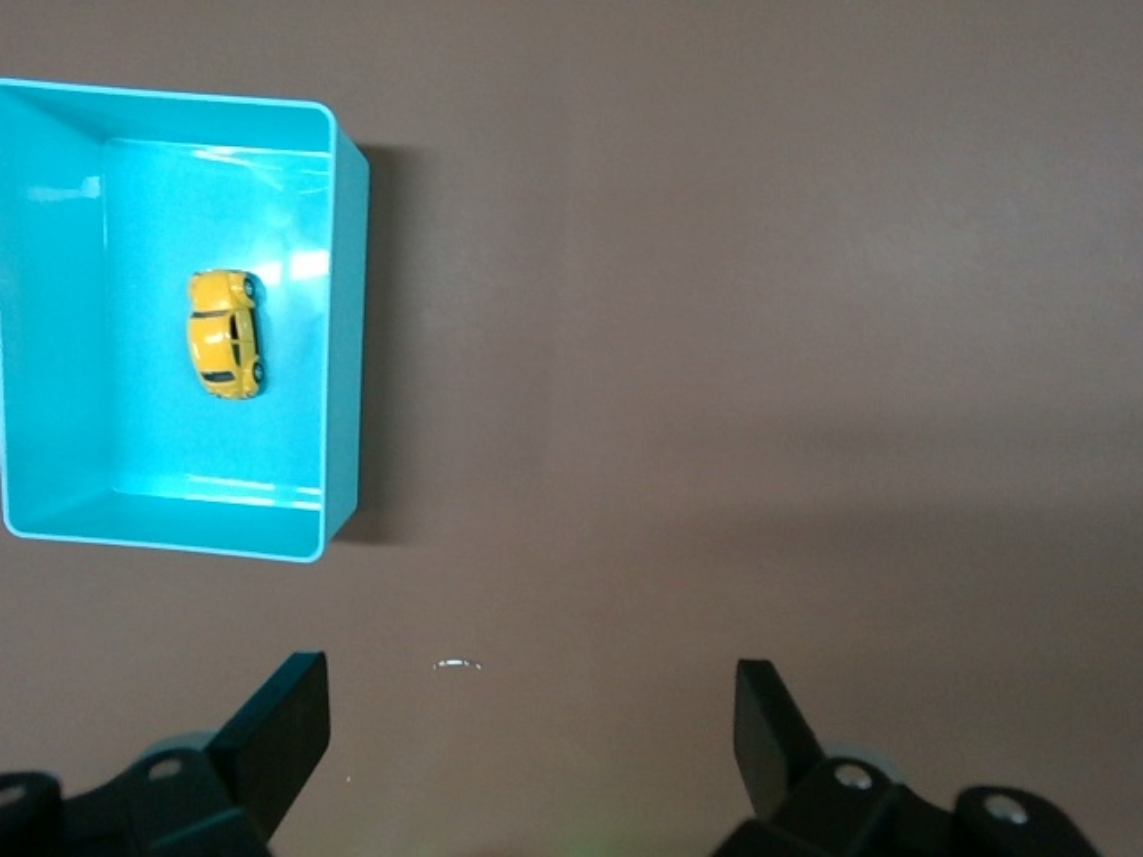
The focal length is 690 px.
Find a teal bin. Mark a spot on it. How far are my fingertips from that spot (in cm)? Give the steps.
Where the fingertips would meet: pixel (533, 697), depth ≈ 16.4 cm
Teal bin: pixel (133, 188), depth ≈ 56.7 cm
Forward = object depth − fingertip depth = 56.7 − 16.4 = 40.3 cm
Right of the fingertips ≈ -35.7 cm
Down from the fingertips ≈ -26.7 cm
Total distance = √(forward² + right² + down²) = √(40.3² + (-35.7)² + (-26.7)²) = 60.1 cm
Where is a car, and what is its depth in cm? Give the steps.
Position in the image: (224, 295)
Edges: (218, 269), (229, 399)
Size in pixels = √((229 − 218)² + (399 − 269)²) = 130 px
True size ≈ 10.5 cm
Distance from the camera = focal length × true size / size in pixels = 690 × 10.5 / 130 = 55.7 cm
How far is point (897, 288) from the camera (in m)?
0.566
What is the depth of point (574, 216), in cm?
56.2
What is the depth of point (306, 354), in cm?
58.5
